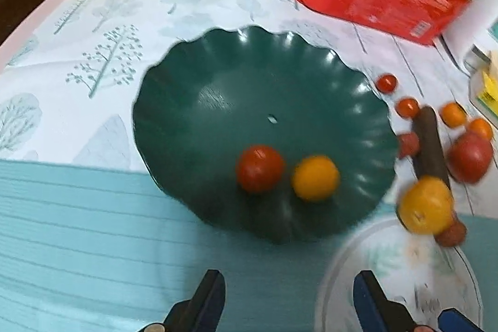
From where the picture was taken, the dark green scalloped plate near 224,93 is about 24.6 centimeters away.
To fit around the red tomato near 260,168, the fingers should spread 3.3 centimeters.
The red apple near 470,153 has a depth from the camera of 26.2 centimeters.
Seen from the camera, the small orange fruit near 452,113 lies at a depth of 32.7 centimeters.
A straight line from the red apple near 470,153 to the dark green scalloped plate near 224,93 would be 26.6 centimeters long.
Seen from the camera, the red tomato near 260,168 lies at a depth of 19.8 centimeters.
